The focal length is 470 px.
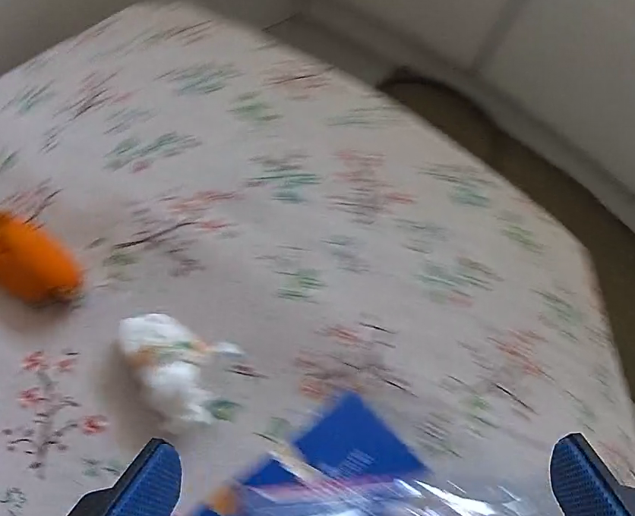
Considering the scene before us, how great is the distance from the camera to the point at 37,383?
0.19 meters

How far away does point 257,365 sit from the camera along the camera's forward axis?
215mm

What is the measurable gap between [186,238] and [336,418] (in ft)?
0.39

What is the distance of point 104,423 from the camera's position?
0.606ft

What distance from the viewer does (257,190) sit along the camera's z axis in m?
0.26

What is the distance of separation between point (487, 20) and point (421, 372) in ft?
2.31

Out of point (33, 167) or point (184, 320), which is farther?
point (33, 167)

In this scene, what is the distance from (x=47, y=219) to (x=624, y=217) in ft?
3.03

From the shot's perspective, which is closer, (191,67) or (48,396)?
(48,396)

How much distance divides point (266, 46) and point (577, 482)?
35.3 centimetres

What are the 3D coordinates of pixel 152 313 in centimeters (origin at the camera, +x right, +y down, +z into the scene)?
(-8.0, 2.5, 21.6)

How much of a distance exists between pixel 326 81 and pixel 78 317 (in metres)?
0.23

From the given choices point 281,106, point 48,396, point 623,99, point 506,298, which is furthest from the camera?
point 623,99

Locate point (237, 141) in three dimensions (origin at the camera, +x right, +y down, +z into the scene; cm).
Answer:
(-5.0, -7.2, 27.9)

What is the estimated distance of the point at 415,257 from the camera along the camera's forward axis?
0.27m

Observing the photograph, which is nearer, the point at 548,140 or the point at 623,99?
the point at 623,99

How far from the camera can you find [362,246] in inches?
10.23

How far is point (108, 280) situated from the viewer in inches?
8.66

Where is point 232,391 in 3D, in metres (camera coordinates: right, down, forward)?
(-0.040, 0.060, 0.207)

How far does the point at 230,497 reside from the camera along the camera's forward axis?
0.548ft

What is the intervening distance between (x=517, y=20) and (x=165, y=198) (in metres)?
0.69

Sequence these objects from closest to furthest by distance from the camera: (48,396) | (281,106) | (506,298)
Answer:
(48,396) < (506,298) < (281,106)

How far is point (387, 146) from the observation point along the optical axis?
0.31 meters
